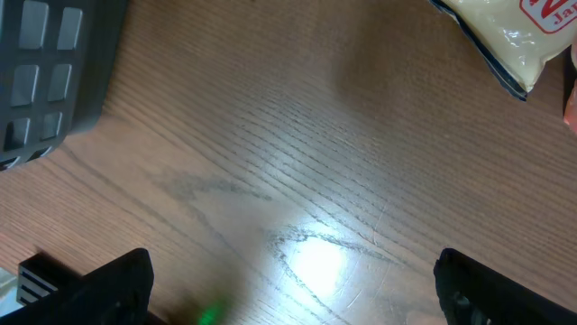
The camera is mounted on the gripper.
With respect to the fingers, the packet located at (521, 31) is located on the right.
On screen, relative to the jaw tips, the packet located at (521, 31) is higher.
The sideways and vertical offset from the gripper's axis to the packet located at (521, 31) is 105 millimeters to the right and 68 millimeters up.
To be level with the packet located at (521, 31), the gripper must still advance 74 millimeters.
